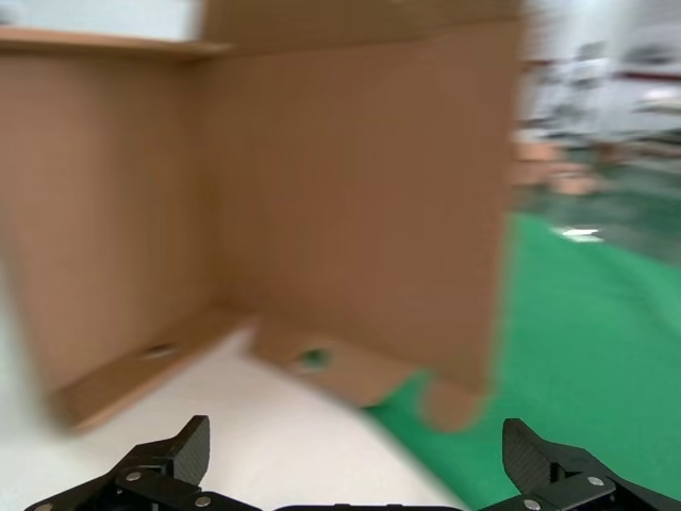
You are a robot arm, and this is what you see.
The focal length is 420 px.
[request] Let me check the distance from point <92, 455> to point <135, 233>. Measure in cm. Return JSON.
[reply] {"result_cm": 16.9}
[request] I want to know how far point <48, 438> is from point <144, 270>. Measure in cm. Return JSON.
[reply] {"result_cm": 14.0}
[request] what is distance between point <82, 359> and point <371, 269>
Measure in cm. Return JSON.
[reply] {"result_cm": 23.8}
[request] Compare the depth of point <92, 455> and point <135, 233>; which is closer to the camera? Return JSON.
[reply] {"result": "point <92, 455>"}
